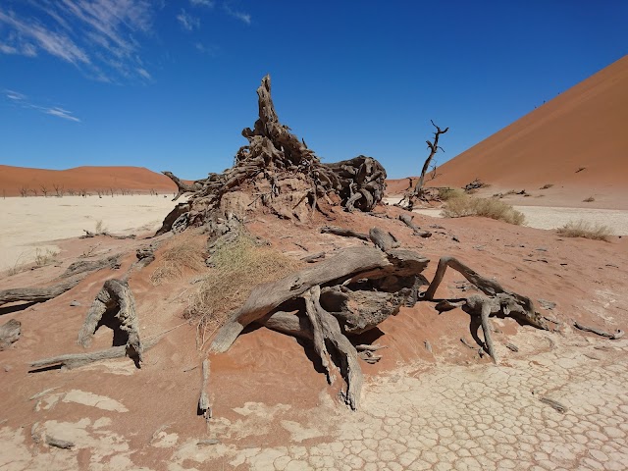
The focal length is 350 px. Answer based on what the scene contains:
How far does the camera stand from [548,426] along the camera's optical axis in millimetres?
2879

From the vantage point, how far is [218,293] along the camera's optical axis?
165 inches

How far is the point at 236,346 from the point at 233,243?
2213mm

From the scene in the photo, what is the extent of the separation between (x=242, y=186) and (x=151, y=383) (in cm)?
545

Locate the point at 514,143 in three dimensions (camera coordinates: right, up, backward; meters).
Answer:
(27.01, 12.35, -47.00)

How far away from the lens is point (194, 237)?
6.50 meters

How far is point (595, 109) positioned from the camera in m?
39.2

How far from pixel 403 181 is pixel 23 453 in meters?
70.6

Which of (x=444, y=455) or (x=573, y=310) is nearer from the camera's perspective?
(x=444, y=455)

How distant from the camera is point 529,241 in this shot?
9.21 meters

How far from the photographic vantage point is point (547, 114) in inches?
2084

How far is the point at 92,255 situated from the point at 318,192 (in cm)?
567

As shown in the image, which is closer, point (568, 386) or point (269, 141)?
point (568, 386)

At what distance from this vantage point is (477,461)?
2518 millimetres

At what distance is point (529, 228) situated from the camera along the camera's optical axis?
38.0ft

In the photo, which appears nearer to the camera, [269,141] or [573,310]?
[573,310]

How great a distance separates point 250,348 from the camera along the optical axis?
3758 mm

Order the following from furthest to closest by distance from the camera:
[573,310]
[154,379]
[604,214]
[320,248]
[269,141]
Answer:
[604,214] > [269,141] > [320,248] > [573,310] > [154,379]

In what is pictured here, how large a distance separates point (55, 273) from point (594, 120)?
48039 millimetres

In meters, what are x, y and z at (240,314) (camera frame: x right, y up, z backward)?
(-0.79, -0.85, -3.76)

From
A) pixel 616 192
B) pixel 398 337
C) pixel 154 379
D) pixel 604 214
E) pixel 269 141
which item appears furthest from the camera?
pixel 616 192

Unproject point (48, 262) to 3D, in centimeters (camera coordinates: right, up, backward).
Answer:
(-605, -61, -796)

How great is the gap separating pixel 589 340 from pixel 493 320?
112 centimetres
